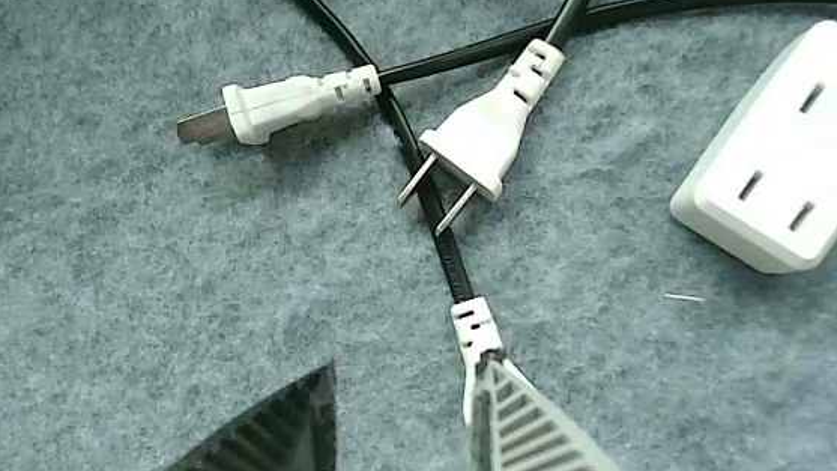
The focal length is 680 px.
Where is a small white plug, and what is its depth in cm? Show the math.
Pixel: (256, 112)
Edges: (178, 124), (353, 99)
Apparent size = √((353 − 178)² + (124 − 99)²) = 177 px
Real size ≈ 4.6 cm
Depth = focal length × real size ÷ apparent size = 680 × 4.6 ÷ 177 = 17.7 cm
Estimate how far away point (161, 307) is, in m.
0.193
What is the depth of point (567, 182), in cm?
17.1
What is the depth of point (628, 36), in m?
0.170
